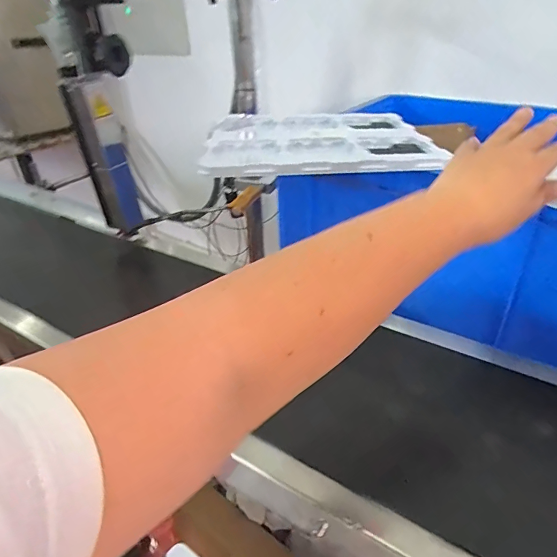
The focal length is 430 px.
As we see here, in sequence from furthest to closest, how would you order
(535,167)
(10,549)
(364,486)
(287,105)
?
(287,105), (364,486), (535,167), (10,549)

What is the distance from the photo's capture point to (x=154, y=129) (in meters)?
1.59

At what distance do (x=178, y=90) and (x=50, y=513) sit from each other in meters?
1.55

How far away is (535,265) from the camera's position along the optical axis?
1.717 ft

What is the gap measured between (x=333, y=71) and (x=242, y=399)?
1044 mm

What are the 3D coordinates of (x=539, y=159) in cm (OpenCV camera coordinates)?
(19.4, -8.8, 31.9)

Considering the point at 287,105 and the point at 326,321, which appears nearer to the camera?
the point at 326,321

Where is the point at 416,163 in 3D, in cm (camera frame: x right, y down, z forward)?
(16.8, -13.9, 51.8)

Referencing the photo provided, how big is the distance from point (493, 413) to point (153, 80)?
137.6cm

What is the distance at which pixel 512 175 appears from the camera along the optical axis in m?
0.30

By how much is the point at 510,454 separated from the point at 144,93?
4.719ft

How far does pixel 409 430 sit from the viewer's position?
37.9 cm

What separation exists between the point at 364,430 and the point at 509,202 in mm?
222

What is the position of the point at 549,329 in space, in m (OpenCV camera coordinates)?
(0.346, 0.065, 0.546)

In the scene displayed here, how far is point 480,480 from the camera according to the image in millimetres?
343

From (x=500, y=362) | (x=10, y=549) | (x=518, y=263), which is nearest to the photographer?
(x=10, y=549)

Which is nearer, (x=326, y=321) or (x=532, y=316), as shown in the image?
(x=326, y=321)

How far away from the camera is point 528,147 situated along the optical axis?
0.33 meters

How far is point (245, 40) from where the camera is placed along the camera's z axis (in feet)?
2.51

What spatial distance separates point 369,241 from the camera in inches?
9.91

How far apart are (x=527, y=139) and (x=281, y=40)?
744 millimetres

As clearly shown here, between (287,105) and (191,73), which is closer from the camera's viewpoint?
(287,105)

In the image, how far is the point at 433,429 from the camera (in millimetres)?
378
